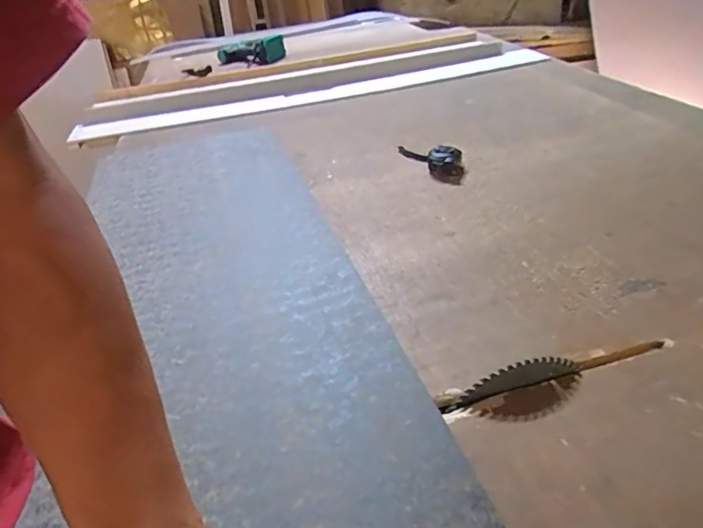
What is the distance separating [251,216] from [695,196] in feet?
2.099

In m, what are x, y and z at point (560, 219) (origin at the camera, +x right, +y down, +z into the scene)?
(0.292, -0.062, 0.704)

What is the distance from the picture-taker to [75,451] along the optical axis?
0.793ft

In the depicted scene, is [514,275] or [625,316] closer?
[625,316]

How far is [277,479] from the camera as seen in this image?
428mm

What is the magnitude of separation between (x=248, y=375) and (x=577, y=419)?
322 millimetres

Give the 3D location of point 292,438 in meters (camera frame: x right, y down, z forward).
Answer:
(-0.053, 0.159, 0.459)

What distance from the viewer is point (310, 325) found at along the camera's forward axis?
582 millimetres

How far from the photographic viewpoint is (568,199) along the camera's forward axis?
0.726 m

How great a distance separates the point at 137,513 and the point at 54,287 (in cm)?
11.8

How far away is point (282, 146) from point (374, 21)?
1269mm

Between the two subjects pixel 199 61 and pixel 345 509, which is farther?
pixel 199 61

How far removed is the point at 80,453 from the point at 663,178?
2.522 feet

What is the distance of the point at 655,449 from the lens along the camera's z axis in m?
0.424

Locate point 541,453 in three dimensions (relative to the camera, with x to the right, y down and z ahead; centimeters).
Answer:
(16.2, 16.2, 43.2)

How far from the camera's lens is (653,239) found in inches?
25.15

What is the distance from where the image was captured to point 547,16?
2116mm

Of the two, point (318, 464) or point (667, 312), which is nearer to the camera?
point (318, 464)

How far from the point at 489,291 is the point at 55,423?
47.7 centimetres

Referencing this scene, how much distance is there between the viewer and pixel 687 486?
1.295 feet

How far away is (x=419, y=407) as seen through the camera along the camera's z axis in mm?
469

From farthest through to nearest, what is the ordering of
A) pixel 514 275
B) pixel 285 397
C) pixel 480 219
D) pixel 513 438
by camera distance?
pixel 480 219, pixel 514 275, pixel 285 397, pixel 513 438

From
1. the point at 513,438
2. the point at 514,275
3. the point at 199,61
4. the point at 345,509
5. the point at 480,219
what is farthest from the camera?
the point at 199,61
